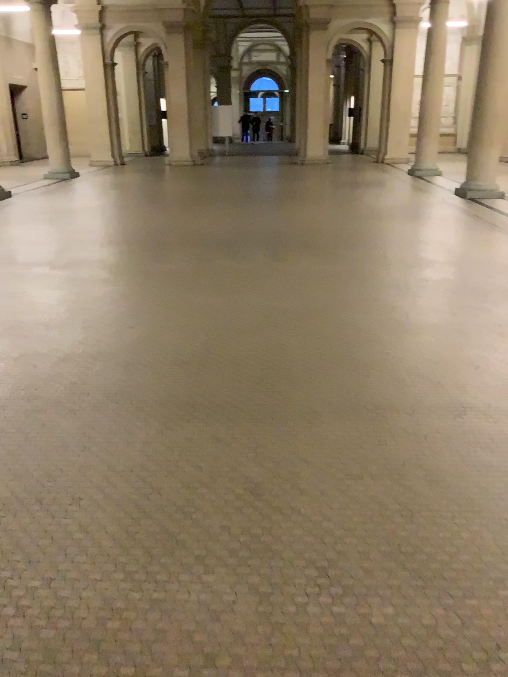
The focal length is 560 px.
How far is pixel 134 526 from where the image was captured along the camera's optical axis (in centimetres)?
216

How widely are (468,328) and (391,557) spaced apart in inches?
101

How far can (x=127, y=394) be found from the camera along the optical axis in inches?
127

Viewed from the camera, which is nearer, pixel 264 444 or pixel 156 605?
pixel 156 605

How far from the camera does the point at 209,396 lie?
3.20m

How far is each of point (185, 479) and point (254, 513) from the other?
380 mm

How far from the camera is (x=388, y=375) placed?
135 inches

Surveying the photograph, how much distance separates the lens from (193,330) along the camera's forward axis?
4152 millimetres

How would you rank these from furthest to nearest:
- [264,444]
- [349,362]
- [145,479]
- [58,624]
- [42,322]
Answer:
[42,322] → [349,362] → [264,444] → [145,479] → [58,624]

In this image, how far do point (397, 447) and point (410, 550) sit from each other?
688 mm

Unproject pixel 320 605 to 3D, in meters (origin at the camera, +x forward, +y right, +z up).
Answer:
(1.81, 0.22, -0.89)

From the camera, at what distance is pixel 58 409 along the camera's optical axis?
3051mm

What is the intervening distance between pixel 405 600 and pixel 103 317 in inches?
128

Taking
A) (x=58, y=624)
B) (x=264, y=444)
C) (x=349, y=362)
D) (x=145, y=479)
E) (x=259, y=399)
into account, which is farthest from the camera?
(x=349, y=362)

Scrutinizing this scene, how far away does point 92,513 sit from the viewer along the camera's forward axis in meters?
2.24

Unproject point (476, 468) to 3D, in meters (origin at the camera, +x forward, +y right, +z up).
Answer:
(2.51, 1.00, -0.61)

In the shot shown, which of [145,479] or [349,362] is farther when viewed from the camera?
[349,362]

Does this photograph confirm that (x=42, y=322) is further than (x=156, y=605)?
Yes

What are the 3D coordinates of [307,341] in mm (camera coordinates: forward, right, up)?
(3939, 379, -71)

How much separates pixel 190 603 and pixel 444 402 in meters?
1.87

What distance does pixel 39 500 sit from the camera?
2.32m

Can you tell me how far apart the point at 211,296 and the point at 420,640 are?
353 cm

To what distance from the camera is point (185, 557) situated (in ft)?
6.60
